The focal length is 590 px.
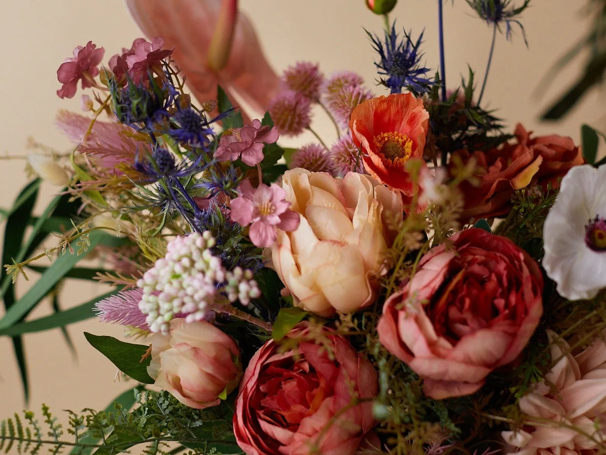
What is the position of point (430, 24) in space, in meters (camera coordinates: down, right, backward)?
(-0.42, 0.26, -1.19)

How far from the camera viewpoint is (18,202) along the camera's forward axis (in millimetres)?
654

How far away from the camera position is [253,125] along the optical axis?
0.36 metres

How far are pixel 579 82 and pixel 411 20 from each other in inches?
14.8

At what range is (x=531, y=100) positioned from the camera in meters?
1.26

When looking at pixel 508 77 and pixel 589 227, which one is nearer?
pixel 589 227

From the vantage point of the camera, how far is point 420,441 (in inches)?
11.8

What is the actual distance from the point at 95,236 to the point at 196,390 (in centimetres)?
26

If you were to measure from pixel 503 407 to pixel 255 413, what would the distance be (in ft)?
0.46

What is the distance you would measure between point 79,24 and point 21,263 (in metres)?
1.04

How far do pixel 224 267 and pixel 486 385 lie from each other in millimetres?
169

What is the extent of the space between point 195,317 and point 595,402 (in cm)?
22

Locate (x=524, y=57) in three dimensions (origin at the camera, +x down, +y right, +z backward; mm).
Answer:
(-362, 473, -1241)

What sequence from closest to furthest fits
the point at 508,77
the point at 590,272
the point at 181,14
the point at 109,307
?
the point at 590,272
the point at 109,307
the point at 181,14
the point at 508,77

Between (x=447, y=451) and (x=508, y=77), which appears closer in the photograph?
(x=447, y=451)

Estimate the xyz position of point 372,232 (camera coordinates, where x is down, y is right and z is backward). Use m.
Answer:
(0.00, 0.04, -0.33)

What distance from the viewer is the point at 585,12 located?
1.19 m

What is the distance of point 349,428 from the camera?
12.3 inches

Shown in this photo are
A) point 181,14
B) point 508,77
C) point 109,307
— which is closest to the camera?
point 109,307

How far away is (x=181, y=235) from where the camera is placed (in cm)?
48

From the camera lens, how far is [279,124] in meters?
0.52

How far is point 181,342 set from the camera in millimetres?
348

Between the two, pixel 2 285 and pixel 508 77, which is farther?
pixel 508 77
